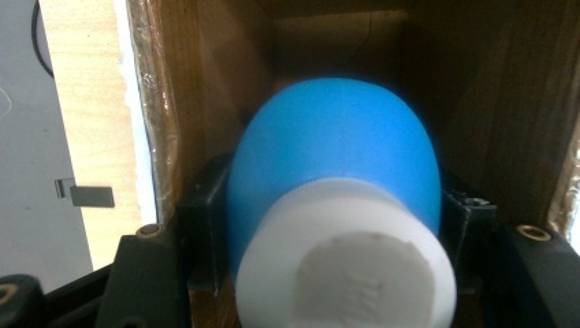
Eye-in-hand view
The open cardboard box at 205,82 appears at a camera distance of 9.7 centimeters.
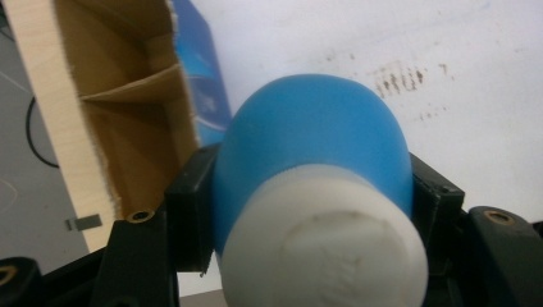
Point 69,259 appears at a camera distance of 116.4 centimeters.
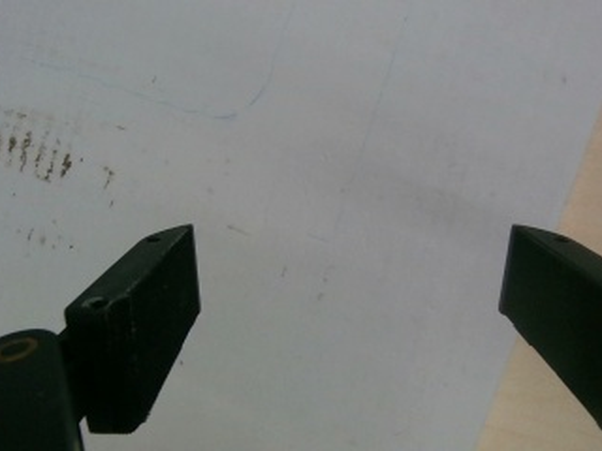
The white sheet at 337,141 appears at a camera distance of 25.5 centimeters.
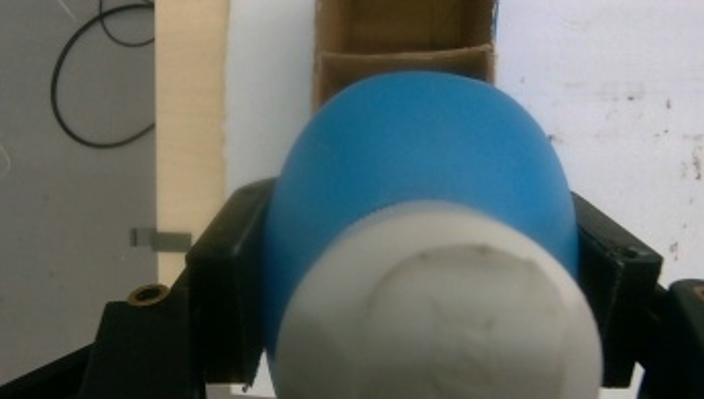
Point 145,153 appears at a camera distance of 113.6 centimeters.
